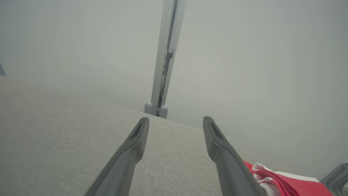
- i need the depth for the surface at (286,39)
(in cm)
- about 44.2 cm
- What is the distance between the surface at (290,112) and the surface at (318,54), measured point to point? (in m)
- about 0.236 m
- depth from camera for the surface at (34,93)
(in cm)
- about 32.9 cm
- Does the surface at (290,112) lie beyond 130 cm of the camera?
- nope
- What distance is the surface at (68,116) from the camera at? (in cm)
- about 28.1 cm
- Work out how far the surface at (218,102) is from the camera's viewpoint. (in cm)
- about 60.3 cm
